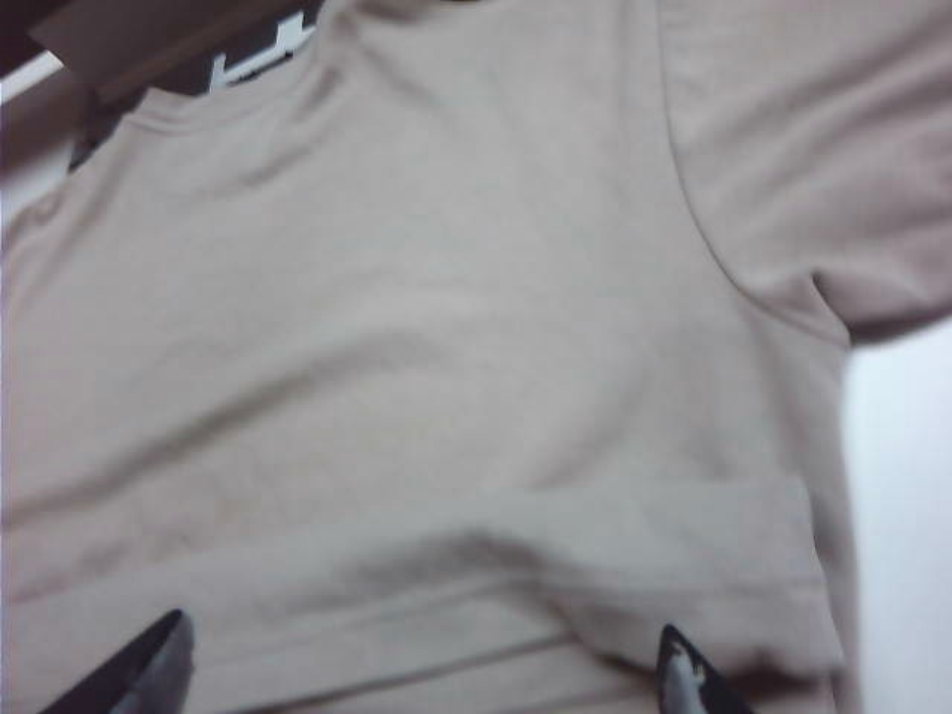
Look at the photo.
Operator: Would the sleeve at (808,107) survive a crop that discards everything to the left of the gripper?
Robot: yes
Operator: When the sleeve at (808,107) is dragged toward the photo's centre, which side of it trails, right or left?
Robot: right
